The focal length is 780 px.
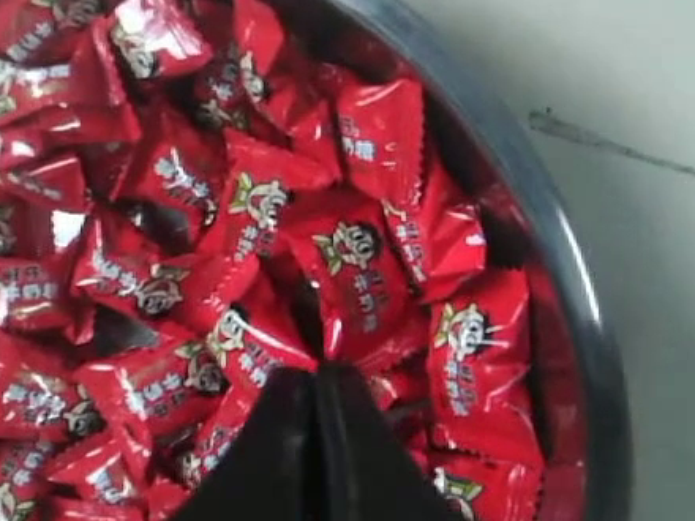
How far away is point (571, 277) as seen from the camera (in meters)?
0.150

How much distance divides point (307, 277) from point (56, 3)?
0.086 metres

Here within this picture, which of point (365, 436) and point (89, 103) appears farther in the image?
point (89, 103)

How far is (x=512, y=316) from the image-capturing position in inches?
6.69

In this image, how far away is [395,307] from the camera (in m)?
0.185

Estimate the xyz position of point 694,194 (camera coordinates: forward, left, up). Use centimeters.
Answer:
(17.9, -7.8, 1.5)

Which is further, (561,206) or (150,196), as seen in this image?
(150,196)

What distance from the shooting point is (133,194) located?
187 mm

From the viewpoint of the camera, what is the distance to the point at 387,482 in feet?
0.275

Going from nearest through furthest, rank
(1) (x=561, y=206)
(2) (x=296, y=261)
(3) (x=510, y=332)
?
(1) (x=561, y=206) < (3) (x=510, y=332) < (2) (x=296, y=261)

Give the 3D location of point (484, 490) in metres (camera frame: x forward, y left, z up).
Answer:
(0.180, -0.030, -0.051)

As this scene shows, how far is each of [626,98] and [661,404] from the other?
0.071 m

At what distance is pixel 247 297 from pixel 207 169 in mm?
32

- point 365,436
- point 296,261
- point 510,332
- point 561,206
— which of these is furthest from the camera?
point 296,261

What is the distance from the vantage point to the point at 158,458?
193mm

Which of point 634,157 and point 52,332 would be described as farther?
point 52,332

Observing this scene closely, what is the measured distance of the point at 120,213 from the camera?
0.193 m

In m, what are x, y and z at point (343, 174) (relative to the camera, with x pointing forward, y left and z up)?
(0.174, 0.001, 0.019)

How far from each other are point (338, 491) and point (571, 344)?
0.279ft

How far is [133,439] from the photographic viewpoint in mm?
192

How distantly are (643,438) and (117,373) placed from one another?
0.125 metres

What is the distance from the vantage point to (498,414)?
0.573ft

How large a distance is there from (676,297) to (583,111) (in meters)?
0.047
